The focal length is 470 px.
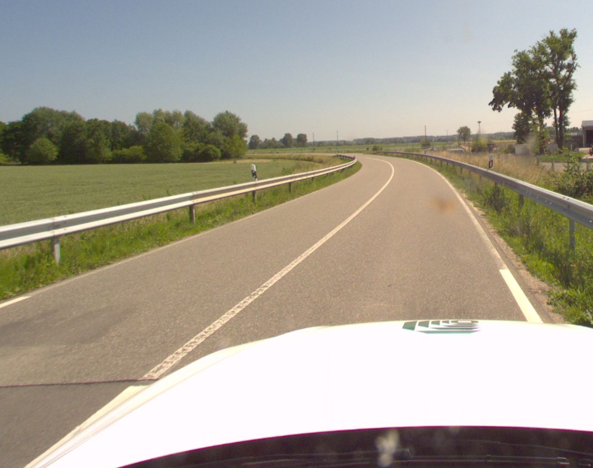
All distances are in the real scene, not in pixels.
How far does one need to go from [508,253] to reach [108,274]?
18.4 feet

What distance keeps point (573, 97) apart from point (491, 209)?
56.1 m

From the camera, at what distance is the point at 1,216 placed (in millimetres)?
27653

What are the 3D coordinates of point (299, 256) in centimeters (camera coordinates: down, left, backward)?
(33, -11, -748)

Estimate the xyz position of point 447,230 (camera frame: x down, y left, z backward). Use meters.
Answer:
(0.01, -2.84, -8.54)

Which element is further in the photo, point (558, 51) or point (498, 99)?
point (498, 99)

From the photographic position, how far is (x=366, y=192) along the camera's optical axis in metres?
18.1

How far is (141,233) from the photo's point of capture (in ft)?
39.7

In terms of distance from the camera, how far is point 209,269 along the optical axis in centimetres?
738

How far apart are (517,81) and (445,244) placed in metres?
60.8

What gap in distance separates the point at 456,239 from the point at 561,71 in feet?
205

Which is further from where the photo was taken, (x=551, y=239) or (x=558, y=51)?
(x=558, y=51)

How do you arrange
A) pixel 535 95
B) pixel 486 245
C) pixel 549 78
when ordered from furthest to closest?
1. pixel 535 95
2. pixel 549 78
3. pixel 486 245

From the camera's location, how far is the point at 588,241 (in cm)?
607

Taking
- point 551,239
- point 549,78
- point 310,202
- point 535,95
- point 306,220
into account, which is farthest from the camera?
point 535,95

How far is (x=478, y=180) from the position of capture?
18.1 meters

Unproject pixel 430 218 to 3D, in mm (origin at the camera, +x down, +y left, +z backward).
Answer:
(-245, -2909, -9980)

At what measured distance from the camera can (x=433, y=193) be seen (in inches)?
618

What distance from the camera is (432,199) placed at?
13956 mm

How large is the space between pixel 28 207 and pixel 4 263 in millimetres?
24407

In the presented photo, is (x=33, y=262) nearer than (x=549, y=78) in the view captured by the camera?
Yes

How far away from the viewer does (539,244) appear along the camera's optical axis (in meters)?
6.54

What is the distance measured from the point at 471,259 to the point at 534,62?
58.5 metres
